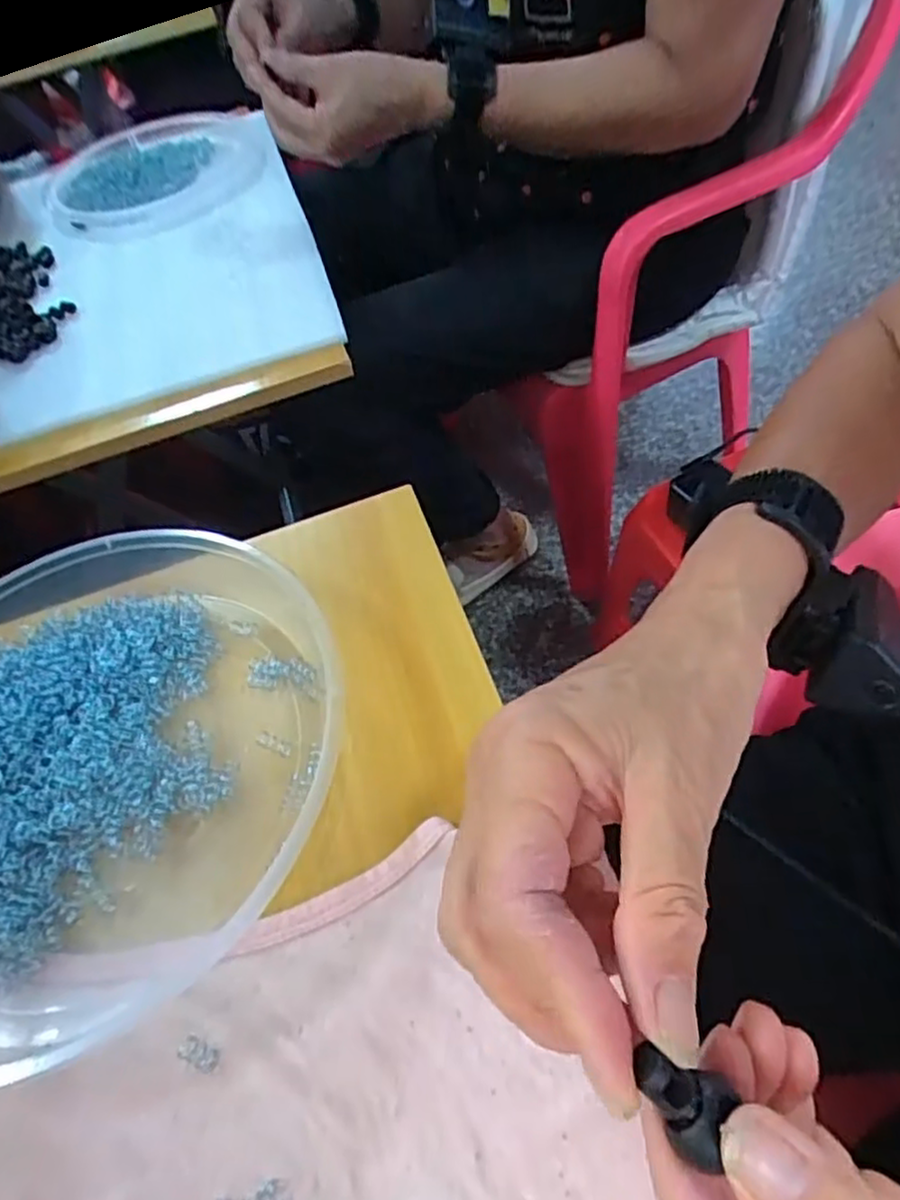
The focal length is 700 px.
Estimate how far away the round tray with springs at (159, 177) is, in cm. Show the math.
Edges: (50, 211), (268, 134)
Real span ≈ 25.9 cm
Span in pixels = √((268 - 50)² + (211 - 134)²) = 231 px
Depth = focal length × real span / span in pixels = 700 × 25.9 / 231 = 78.5 cm
